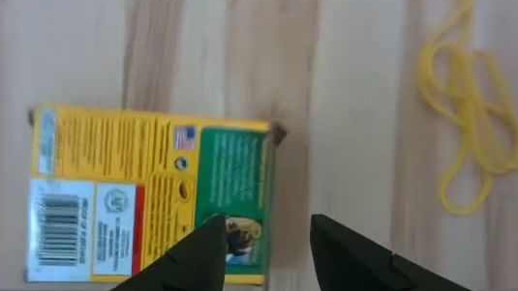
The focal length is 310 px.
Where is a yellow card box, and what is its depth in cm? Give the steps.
Position in the image: (139, 172)
Opposite edges: (30, 192), (271, 203)
Span in pixels = √((271 − 30)² + (203 − 192)²) = 241 px
Real span ≈ 9.9 cm
Depth = focal length × real span ÷ span in pixels = 310 × 9.9 ÷ 241 = 12.7 cm
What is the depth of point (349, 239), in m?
0.085
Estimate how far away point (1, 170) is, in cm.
13.1
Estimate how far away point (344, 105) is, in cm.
15.3
